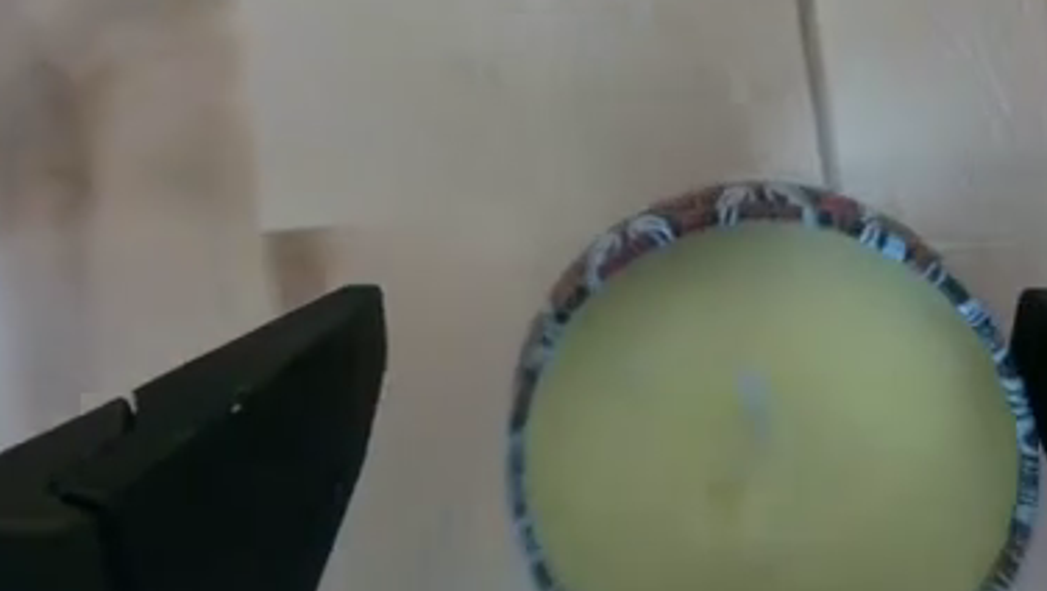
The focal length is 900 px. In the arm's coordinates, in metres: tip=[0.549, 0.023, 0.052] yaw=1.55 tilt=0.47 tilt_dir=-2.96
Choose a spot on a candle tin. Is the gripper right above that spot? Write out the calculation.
Candle tin: pixel (772, 416)
Spot straight below the gripper: (706, 324)
Error right in the image ≈ 0.007 m
Error up in the image ≈ -0.010 m
Image right, in the arm's axes = (cos(yaw), sin(yaw)) = (cos(1.55), sin(1.55)) = (0.021, 1.000)
Image up, in the arm's axes = (-sin(yaw), cos(yaw)) = (-1.000, 0.021)
Move = error right · image right + error up · image up = 0.007 · (0.021, 1.000) + (-0.010) · (-1.000, 0.021) = (0.010, 0.007) m
New position = tip + move = (0.549, 0.023) + (0.010, 0.007) = (0.559, 0.030) m
Distance to move = √(0.010² + 0.007²) = 0.012 m
Lined up (within 0.02 m)? 0.012 < 0.02, so yes
